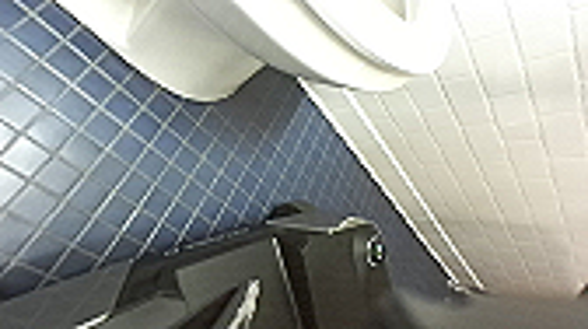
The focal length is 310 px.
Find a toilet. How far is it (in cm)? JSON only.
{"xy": [316, 40], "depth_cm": 32.5}
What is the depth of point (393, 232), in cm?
121.0
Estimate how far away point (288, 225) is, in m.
0.56
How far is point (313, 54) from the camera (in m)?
0.33
